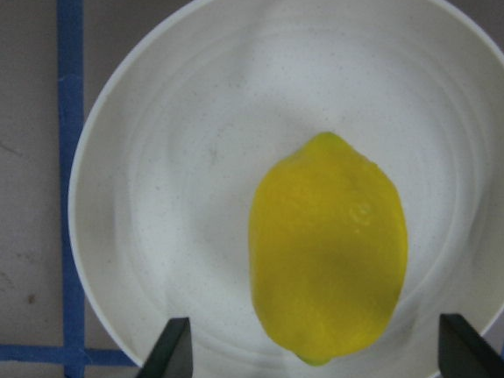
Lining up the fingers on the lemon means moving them 0.3 centimetres to the right and 4.2 centimetres up.
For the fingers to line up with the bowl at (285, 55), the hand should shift 1.1 centimetres to the left.
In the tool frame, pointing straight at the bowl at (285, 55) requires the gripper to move up.
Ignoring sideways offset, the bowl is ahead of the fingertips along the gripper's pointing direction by 2.2 centimetres.
